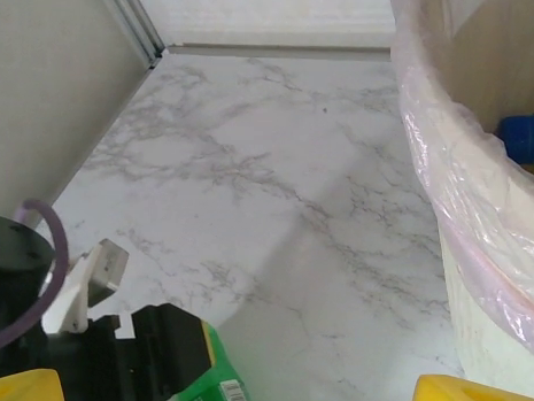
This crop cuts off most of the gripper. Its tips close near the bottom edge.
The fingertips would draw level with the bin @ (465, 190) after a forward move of 4 cm.
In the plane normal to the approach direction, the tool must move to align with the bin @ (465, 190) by 6 cm to the right and 3 cm up.
